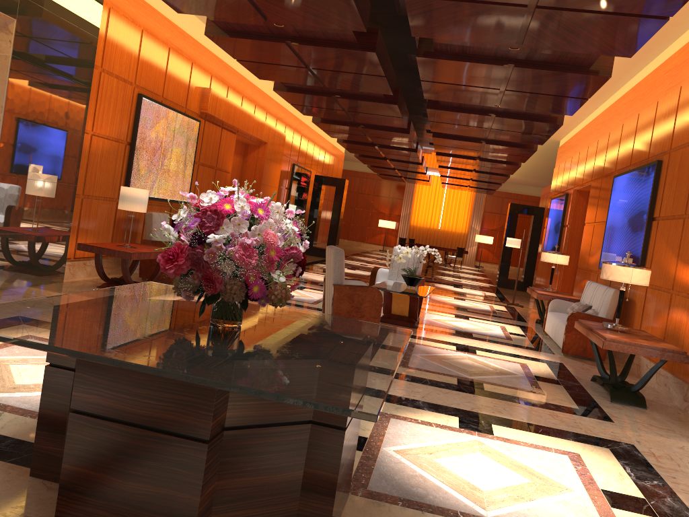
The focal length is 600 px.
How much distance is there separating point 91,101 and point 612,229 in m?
7.36

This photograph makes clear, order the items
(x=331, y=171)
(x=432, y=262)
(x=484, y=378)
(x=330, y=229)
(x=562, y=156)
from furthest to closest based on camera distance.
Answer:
(x=432, y=262)
(x=331, y=171)
(x=330, y=229)
(x=562, y=156)
(x=484, y=378)

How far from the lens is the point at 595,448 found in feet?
13.4

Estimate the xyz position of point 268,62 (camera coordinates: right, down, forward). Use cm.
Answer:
(-106, -240, 832)

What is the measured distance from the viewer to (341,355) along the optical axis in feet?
7.95

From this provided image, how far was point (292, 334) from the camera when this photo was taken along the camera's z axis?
2681 millimetres

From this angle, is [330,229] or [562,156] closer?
[562,156]

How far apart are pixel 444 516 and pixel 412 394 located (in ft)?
6.47

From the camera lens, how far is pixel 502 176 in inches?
707

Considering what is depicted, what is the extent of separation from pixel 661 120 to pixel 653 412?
155 inches

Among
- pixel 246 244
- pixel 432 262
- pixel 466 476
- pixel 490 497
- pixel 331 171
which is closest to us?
pixel 246 244

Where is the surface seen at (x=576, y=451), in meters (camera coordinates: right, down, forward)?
(1.55, 1.45, 3.99)

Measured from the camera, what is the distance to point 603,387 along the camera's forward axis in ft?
20.0

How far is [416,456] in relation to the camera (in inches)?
136

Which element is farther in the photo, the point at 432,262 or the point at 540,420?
the point at 432,262

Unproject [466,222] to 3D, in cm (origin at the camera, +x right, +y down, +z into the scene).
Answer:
(591, -59, 2883)

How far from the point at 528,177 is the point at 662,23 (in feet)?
67.9

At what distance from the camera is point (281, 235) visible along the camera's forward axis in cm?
259

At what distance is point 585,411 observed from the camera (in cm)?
503

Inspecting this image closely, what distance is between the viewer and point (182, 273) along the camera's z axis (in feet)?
8.05

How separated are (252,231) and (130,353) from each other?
2.38 ft

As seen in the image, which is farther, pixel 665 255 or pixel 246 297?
pixel 665 255

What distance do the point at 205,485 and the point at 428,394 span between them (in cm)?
306
